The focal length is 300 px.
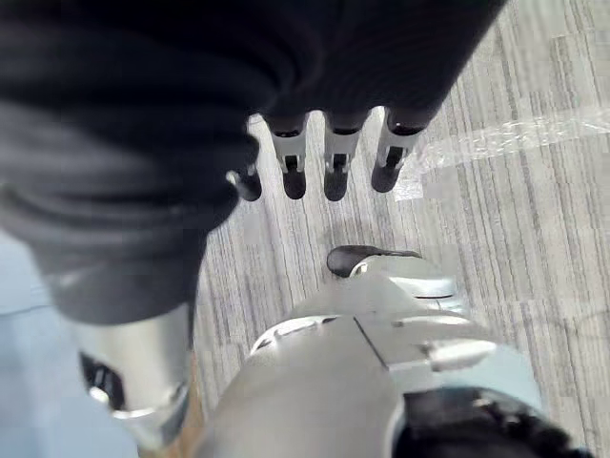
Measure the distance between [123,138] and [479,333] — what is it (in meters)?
0.15

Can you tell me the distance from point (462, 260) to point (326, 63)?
60.0 centimetres

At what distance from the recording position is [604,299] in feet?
1.72

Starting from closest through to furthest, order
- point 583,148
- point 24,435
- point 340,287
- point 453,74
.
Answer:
1. point 453,74
2. point 340,287
3. point 24,435
4. point 583,148

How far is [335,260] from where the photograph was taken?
59.9 cm

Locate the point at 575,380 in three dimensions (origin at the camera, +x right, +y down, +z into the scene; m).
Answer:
(0.519, 0.250, 0.542)

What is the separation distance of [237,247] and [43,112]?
64.7cm

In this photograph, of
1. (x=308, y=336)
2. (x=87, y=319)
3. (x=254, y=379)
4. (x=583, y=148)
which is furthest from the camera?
(x=583, y=148)

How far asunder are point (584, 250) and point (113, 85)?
0.73 metres

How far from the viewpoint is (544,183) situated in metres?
0.54

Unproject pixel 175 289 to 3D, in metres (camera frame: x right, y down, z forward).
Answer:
(-0.023, 0.009, 0.061)

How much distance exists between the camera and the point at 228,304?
690 millimetres

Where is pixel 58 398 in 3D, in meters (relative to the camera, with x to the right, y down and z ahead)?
(-0.287, 0.193, 0.373)

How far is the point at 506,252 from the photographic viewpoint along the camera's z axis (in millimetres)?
558

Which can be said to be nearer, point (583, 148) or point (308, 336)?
point (308, 336)

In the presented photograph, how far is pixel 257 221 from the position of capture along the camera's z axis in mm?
667

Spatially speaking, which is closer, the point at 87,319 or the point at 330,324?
the point at 87,319

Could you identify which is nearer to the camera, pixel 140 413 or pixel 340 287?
pixel 140 413

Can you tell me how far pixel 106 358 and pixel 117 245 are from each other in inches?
1.03

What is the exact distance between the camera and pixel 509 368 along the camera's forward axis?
12.1cm

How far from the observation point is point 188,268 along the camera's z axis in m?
0.06

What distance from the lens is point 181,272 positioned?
0.201 feet

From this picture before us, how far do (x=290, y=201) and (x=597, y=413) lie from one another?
27.46 inches
